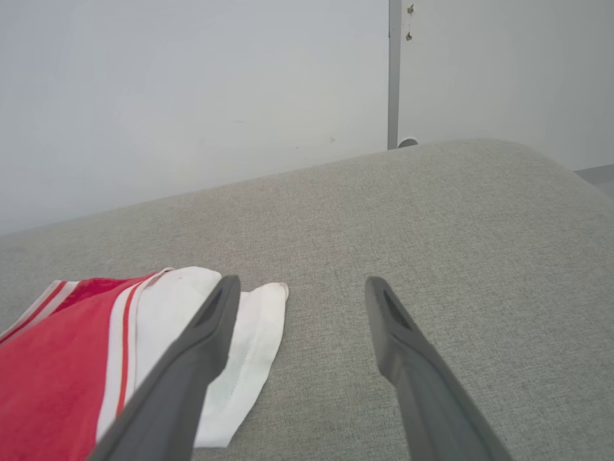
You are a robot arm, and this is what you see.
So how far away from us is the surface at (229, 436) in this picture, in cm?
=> 17.5 cm from the camera.
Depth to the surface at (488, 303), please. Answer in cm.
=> Its depth is about 21.6 cm.
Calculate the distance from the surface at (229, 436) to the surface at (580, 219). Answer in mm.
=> roughly 314 mm
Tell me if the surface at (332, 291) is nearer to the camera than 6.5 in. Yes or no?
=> No
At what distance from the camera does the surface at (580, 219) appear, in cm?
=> It's about 27.0 cm away.
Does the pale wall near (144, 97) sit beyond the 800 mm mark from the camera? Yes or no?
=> No
